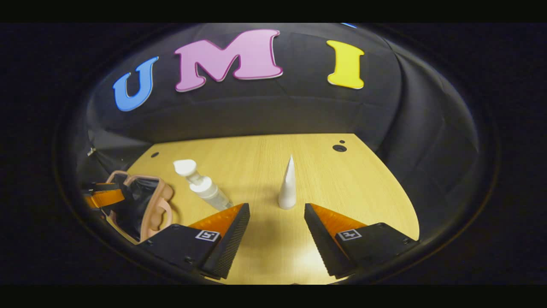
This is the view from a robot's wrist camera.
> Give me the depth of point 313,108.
427 mm
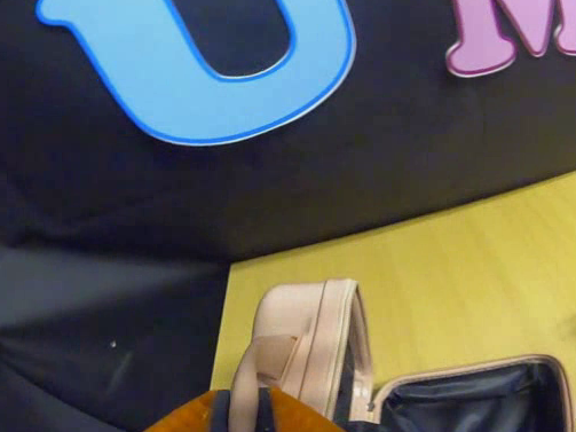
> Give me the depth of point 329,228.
637 mm
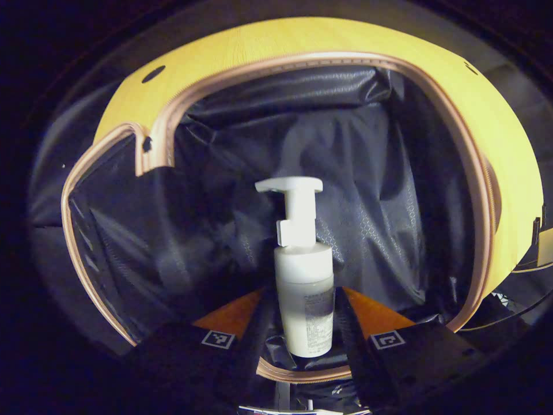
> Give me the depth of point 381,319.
73 mm
